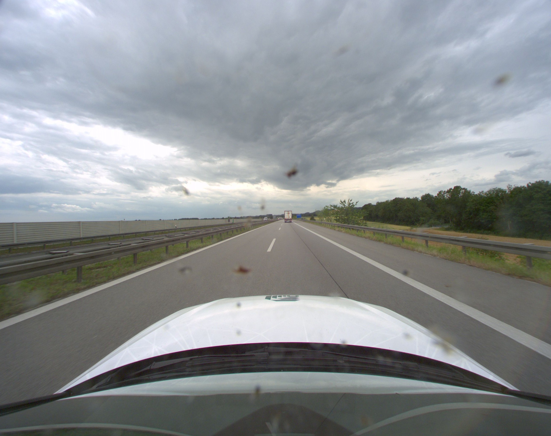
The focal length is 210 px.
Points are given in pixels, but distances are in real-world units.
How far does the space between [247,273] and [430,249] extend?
7.43 meters

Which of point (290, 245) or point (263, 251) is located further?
point (290, 245)

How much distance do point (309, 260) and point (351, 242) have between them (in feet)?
19.4

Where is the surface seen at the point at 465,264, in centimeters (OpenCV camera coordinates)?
(576, 144, 638)

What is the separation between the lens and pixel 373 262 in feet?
22.6

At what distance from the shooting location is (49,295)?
4.14 m

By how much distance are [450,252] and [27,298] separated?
1161 centimetres

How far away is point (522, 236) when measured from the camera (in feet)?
209

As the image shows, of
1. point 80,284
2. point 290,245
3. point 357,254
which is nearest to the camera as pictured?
point 80,284

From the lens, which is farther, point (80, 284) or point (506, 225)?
point (506, 225)

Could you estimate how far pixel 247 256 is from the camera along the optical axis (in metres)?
8.37

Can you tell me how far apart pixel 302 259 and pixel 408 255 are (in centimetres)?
415

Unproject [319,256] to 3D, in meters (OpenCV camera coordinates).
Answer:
(1.60, 1.52, 8.14)

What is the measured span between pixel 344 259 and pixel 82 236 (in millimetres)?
25702

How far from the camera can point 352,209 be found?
39.1 metres

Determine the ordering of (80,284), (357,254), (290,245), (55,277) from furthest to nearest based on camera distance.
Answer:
1. (290,245)
2. (357,254)
3. (55,277)
4. (80,284)

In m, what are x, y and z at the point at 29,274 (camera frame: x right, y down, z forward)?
(-4.99, 1.13, 4.12)

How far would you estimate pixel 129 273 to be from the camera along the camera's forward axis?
6.15 meters

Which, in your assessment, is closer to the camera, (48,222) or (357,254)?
(357,254)

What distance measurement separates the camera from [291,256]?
26.3ft

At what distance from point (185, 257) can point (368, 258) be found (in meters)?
7.14

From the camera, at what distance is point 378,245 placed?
1089 centimetres

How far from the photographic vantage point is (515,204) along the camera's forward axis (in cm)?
6633
